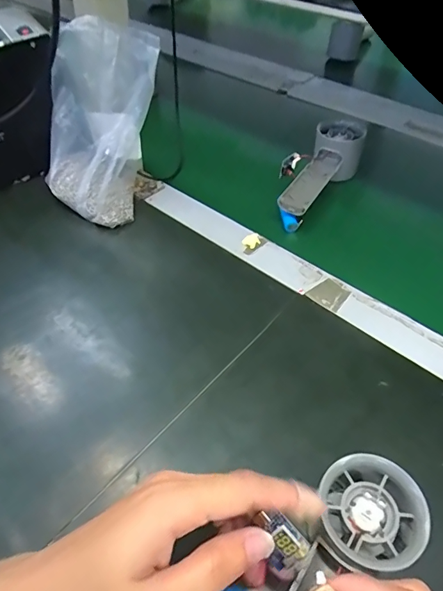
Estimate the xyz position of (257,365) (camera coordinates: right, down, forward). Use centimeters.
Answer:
(3.0, 5.8, 35.1)

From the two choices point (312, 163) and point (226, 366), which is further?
point (312, 163)

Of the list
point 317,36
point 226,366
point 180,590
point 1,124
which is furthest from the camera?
point 317,36

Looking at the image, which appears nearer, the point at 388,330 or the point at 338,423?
the point at 338,423

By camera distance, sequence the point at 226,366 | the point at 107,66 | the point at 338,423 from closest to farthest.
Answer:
the point at 338,423 < the point at 226,366 < the point at 107,66

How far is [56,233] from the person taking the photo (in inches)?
18.21

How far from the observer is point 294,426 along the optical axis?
0.32m

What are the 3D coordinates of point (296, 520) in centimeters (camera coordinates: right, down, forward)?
(3.7, 11.1, 21.0)

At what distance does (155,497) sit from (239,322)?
0.671 ft

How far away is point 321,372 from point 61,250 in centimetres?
29.3

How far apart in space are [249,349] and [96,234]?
21.8 centimetres

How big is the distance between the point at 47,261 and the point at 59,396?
0.539 feet

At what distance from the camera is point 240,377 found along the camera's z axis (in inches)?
13.51

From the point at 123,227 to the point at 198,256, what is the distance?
0.303ft

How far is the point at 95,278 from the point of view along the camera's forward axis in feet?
1.40

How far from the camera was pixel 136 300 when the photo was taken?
403 mm

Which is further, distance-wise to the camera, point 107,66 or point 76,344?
point 107,66

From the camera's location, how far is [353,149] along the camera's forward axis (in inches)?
19.58

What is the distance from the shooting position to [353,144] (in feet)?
1.62

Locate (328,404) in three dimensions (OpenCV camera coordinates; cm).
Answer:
(8.3, 8.5, 33.0)

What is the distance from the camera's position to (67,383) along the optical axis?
342 millimetres

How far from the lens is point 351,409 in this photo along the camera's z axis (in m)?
0.33

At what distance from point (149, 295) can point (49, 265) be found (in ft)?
0.38
